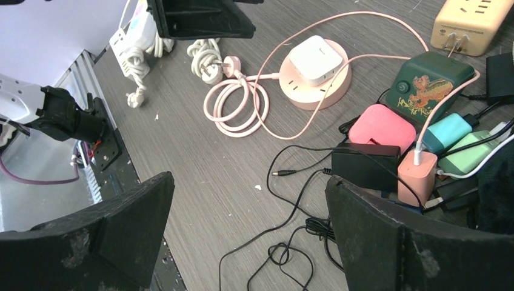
**Question:** To carry the green adapter located at x=433, y=73 over to the white plug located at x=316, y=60, should the arm head toward the right side of the frame?
**Answer:** no

**Question:** Is it false or true that the green adapter located at x=433, y=73 lies on the side of the white plug opposite the right?
**Answer:** false

**Question:** In the camera image, which side of the black adapter located at x=354, y=167, right or left, is the one farther from the gripper?
**Answer:** right

